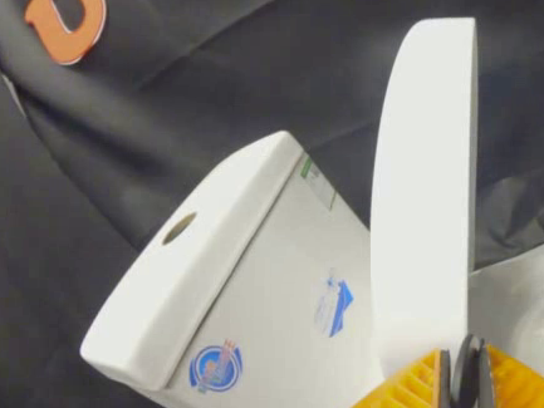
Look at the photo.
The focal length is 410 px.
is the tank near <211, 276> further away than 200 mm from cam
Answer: yes
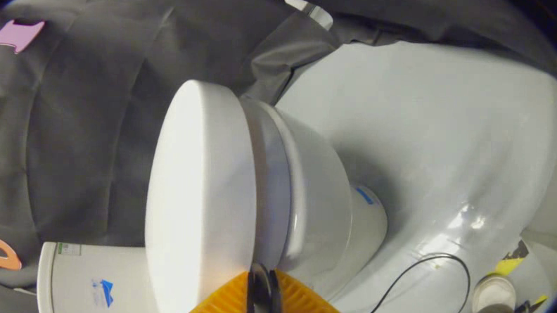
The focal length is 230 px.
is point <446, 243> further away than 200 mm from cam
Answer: yes
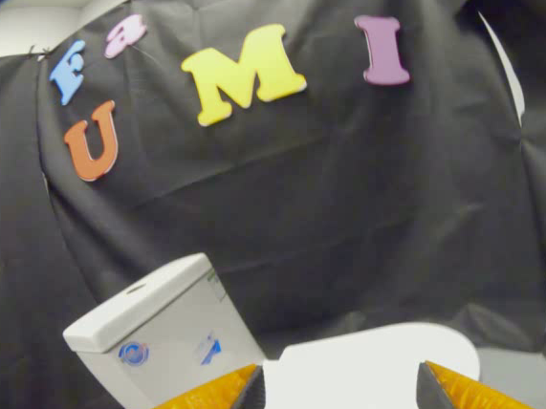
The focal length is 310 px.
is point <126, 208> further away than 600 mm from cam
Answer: yes
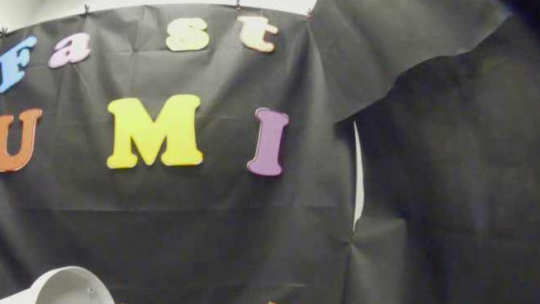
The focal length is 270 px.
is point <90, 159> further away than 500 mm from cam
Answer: yes
